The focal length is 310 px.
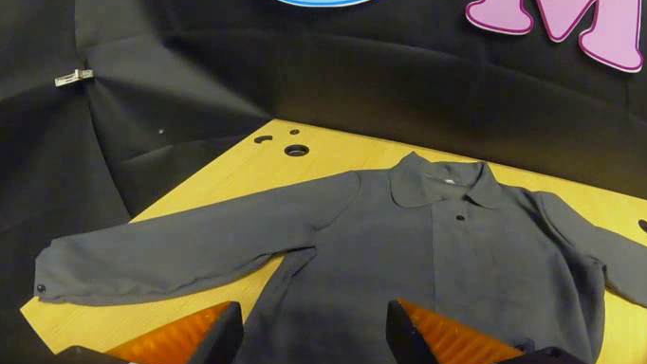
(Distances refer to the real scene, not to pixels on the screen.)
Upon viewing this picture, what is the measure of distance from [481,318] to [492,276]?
7.2 cm

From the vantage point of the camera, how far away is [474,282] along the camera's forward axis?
318 mm

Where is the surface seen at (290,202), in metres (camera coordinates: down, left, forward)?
(0.035, 0.049, 0.455)

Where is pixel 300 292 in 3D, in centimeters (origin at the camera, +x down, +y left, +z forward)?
(14.3, 2.6, 32.5)

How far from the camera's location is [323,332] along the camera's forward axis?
278 mm

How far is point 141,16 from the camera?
0.561 m

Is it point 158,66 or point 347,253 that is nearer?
point 347,253

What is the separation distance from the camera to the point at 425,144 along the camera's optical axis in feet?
2.017

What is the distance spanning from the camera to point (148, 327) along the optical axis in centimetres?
26.1

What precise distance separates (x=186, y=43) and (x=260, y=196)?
49.8 cm

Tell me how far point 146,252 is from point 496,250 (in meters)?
0.476

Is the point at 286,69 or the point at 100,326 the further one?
the point at 286,69

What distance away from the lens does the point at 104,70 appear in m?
0.576

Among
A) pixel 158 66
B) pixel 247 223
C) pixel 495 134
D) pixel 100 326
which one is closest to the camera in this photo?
pixel 100 326

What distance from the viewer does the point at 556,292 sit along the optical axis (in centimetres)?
27.4

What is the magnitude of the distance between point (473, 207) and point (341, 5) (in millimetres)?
440

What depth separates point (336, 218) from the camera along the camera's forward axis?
1.395 feet

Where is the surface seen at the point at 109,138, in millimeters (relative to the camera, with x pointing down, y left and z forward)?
(-126, 567, 654)

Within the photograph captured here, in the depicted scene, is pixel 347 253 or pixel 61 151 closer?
pixel 347 253

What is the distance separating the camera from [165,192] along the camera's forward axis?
2.528 feet

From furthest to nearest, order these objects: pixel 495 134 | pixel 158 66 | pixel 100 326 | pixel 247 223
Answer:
pixel 158 66 → pixel 495 134 → pixel 247 223 → pixel 100 326

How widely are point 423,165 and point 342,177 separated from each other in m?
0.153

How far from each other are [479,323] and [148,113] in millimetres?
844
